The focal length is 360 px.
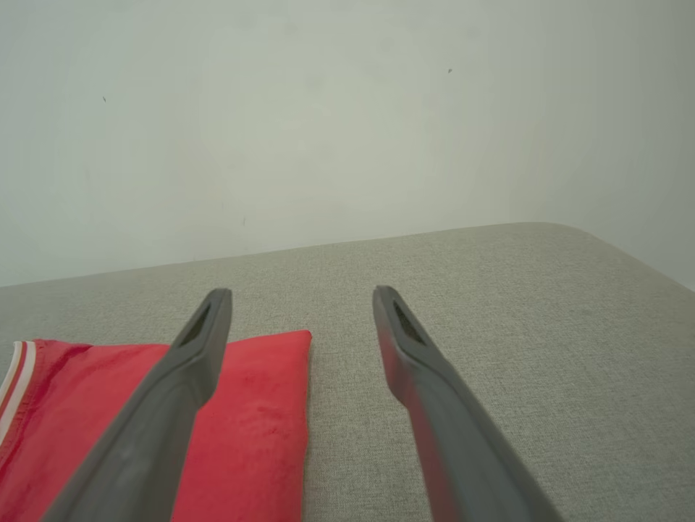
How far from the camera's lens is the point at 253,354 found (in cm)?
25.2

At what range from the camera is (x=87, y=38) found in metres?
0.54

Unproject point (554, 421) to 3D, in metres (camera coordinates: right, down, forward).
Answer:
(0.126, 0.098, 0.217)

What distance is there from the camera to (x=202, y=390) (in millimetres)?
80

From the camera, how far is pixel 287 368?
0.24 m

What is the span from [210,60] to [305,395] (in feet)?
1.85

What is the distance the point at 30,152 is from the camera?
0.59 meters

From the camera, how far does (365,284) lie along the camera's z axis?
1.222ft

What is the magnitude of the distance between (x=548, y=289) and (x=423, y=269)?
0.391 ft

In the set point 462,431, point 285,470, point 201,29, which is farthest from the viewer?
point 201,29

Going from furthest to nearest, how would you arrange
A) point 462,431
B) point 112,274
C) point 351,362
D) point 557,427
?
1. point 112,274
2. point 351,362
3. point 557,427
4. point 462,431

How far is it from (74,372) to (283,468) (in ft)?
0.58

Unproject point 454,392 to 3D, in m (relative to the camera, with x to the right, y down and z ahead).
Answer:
(0.022, 0.028, 0.074)

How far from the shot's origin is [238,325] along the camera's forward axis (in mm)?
323

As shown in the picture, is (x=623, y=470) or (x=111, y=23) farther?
(x=111, y=23)

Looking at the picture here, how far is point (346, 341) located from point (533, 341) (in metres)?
0.14

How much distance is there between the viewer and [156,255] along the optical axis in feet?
2.23

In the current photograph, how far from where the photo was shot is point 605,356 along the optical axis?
0.26 m

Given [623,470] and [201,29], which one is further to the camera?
[201,29]

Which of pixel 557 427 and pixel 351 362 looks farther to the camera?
pixel 351 362

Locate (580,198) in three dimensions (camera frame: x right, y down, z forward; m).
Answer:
(0.426, -0.114, 0.688)

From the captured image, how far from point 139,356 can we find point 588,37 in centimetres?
75.4

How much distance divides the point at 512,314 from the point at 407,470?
0.569 ft
